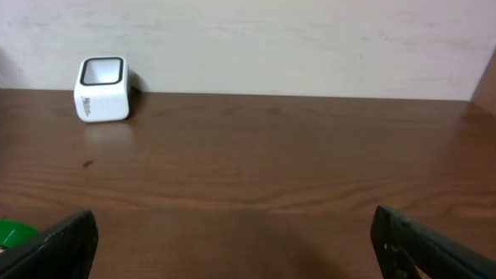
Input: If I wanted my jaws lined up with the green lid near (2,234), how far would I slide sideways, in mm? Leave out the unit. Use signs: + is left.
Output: 176
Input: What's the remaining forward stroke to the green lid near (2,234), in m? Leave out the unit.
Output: 0.08
